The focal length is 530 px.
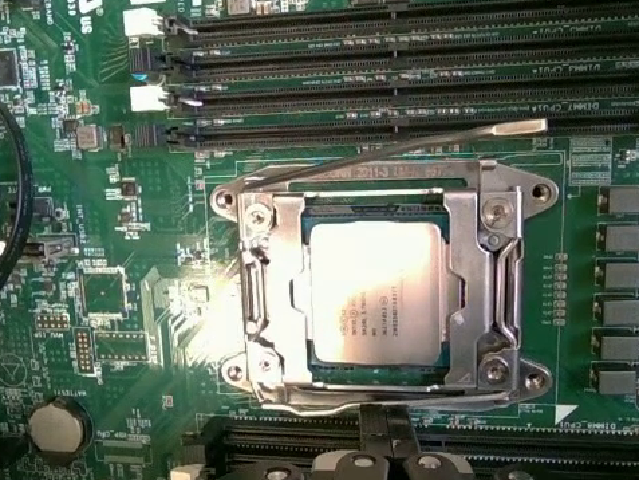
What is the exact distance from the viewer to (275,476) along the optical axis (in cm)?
9.9

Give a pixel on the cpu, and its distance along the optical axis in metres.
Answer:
[374,291], 0.152 metres

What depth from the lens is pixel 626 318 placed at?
0.459ft

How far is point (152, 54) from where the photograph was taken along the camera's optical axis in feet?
0.483

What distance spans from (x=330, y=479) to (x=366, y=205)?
0.078m

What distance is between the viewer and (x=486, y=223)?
146 millimetres

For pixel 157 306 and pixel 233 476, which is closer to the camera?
pixel 233 476

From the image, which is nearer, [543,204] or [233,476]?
[233,476]

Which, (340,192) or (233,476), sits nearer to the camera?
(233,476)

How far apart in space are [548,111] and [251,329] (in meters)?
0.107

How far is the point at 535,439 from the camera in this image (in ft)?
0.495

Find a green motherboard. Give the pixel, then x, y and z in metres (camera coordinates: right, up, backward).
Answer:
[91, 301], at (-0.077, -0.021, -0.180)

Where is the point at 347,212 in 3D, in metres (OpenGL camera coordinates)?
(0.008, 0.008, -0.155)

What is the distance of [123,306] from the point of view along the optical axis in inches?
7.01

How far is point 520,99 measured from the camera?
0.144m

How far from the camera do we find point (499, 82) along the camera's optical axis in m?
0.144

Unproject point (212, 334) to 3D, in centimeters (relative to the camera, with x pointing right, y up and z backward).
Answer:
(-3.5, -3.1, -17.3)

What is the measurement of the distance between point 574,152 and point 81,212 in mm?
154

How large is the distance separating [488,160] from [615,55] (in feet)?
0.139
